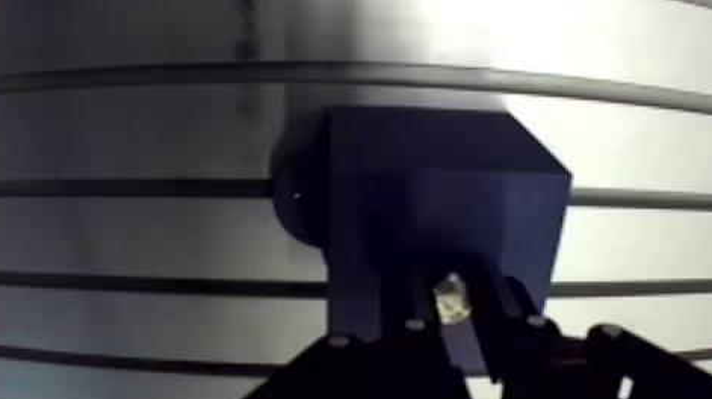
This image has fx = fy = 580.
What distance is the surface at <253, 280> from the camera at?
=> Approximately 26.9 centimeters
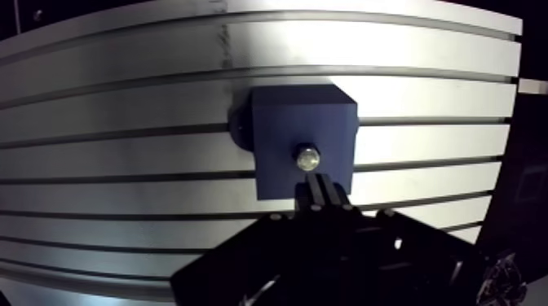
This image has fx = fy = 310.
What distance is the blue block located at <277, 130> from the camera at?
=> Approximately 21.8 centimeters
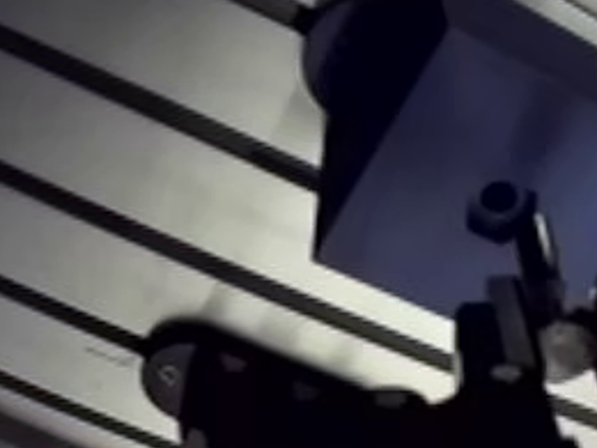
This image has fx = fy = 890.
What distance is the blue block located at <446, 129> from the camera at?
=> Approximately 21.5 centimeters
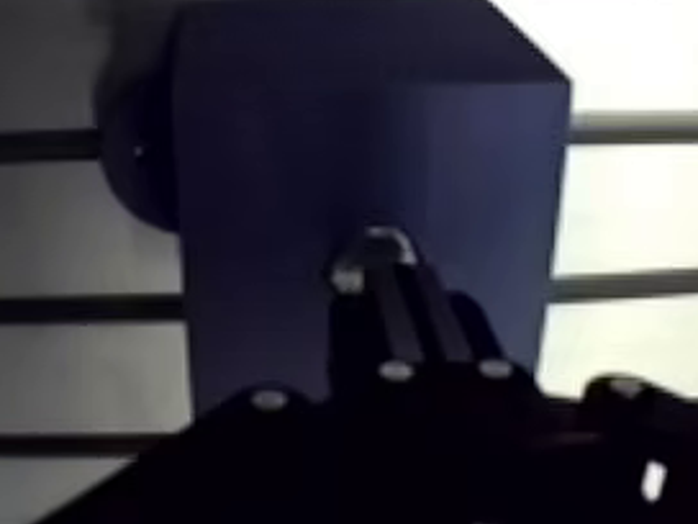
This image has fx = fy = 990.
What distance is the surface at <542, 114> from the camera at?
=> Approximately 18.2 centimeters
